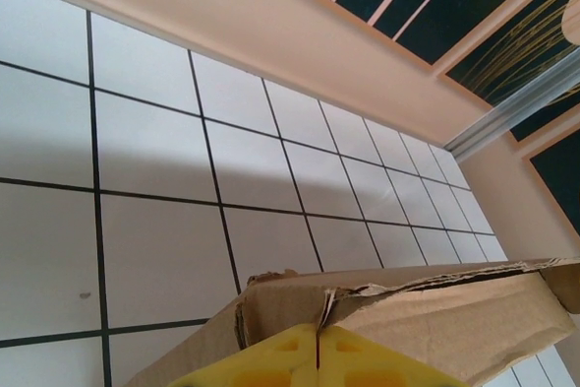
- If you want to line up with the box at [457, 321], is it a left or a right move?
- right
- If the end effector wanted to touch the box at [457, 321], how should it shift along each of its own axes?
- 65 mm right, 50 mm down, 63 mm forward
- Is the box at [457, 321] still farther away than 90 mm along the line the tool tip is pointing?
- No
